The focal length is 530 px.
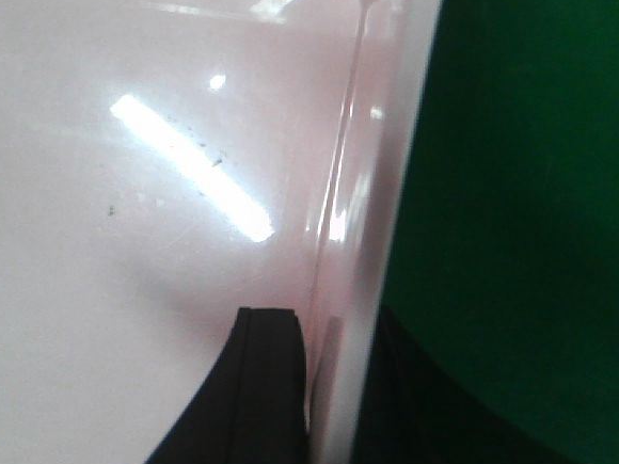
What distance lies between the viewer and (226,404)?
80 mm

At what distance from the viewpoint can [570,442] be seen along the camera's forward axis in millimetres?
203

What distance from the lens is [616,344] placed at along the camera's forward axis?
198 mm

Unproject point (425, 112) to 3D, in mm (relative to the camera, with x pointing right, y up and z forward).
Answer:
(43, 45, 195)

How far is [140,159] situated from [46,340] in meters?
0.07

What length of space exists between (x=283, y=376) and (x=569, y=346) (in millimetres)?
153

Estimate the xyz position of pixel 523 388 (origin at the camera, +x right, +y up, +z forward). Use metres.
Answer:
(0.080, -0.059, 0.202)

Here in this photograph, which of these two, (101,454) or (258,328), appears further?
(101,454)

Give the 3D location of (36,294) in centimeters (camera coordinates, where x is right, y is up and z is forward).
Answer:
(-9.9, -2.3, 19.4)

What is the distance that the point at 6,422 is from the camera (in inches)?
7.84

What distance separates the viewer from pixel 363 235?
17.1cm

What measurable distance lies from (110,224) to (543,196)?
158mm

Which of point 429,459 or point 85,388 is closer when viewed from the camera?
point 429,459

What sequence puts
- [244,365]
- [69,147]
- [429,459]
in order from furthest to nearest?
1. [69,147]
2. [244,365]
3. [429,459]

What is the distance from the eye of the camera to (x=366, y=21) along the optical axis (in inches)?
7.13

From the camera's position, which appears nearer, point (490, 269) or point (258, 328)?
point (258, 328)

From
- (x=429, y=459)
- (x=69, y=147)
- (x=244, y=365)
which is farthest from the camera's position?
(x=69, y=147)

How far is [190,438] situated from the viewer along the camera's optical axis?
7.3cm

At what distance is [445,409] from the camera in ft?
0.25

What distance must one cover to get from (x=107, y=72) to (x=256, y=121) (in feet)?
0.18

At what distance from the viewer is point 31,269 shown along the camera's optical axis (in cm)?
19.3

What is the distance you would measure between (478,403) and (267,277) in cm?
12.1
